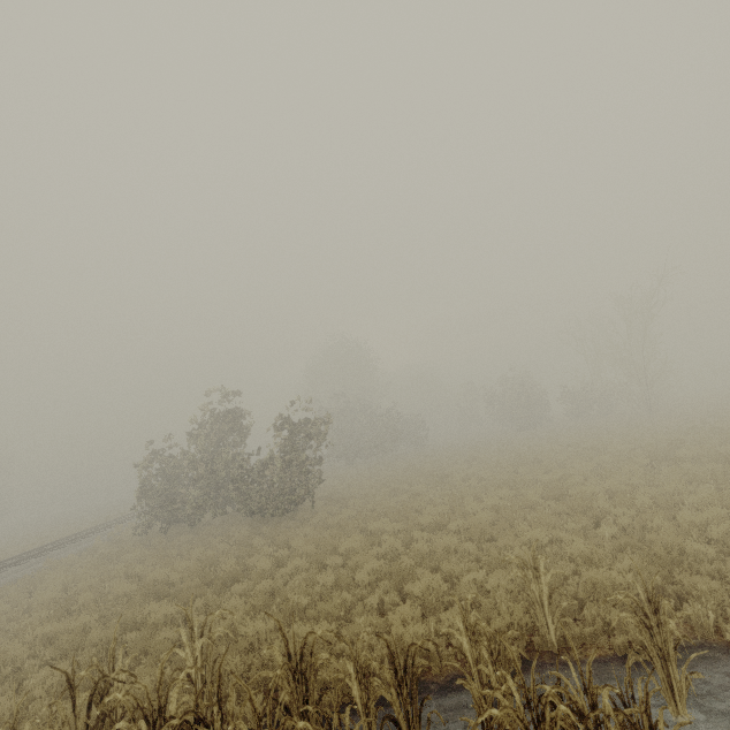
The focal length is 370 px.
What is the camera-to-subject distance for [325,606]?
7170mm

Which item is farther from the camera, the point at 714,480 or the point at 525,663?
the point at 714,480

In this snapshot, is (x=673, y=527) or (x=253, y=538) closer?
(x=673, y=527)

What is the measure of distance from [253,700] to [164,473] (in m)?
20.1

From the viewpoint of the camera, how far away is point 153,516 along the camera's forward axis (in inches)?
735

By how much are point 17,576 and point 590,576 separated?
22.2 metres

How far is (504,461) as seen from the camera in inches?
836

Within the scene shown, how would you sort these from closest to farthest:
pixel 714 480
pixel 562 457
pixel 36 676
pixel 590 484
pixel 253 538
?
pixel 36 676 → pixel 714 480 → pixel 590 484 → pixel 253 538 → pixel 562 457

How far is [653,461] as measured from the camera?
14.4m

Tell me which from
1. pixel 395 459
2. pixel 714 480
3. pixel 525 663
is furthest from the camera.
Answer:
pixel 395 459

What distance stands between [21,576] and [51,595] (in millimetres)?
6960

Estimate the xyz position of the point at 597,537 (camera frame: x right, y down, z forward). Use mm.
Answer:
(5562, 4157, 8824)

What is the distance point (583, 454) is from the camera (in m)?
19.0

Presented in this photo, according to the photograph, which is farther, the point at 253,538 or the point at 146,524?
the point at 146,524

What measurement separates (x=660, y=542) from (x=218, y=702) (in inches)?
310

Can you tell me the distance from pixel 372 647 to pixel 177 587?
7.38 metres

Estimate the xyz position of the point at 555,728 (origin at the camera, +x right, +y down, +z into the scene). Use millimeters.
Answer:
(1498, 2864, 2892)

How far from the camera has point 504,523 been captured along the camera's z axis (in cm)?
1027

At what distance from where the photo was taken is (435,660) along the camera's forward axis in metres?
5.64

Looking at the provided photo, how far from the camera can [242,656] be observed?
6.12 meters

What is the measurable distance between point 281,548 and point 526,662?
921cm
